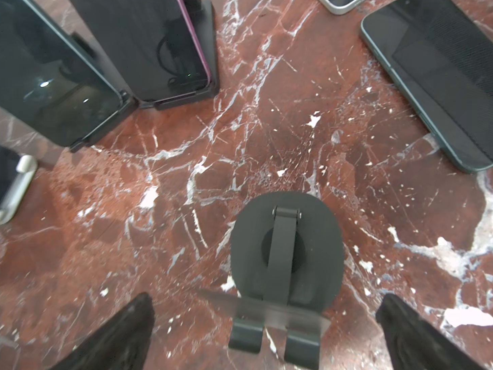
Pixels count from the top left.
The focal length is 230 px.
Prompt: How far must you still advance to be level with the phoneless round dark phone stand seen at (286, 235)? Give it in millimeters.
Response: ~60 millimeters

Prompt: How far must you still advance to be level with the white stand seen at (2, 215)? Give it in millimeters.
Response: ~114 millimeters

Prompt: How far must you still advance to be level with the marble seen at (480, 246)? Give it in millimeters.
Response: ~49 millimeters

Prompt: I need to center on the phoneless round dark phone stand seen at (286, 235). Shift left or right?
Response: Right

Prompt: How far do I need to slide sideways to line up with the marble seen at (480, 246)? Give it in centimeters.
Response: Right by 14.2 centimeters

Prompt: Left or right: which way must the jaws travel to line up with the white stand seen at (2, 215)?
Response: Left

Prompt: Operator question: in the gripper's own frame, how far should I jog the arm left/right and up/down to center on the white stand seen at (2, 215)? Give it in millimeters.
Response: Left by 240 millimeters, down by 40 millimeters

